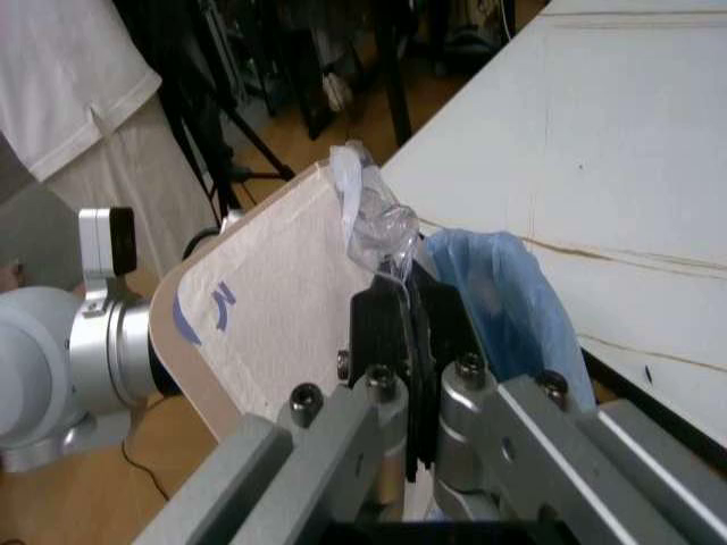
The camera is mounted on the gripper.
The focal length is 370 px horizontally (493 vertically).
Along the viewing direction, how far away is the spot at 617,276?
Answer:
33.7 centimetres
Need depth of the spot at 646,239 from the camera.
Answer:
34.6 centimetres
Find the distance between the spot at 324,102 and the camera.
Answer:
227.0 centimetres
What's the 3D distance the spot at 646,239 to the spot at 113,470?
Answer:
172.6 centimetres
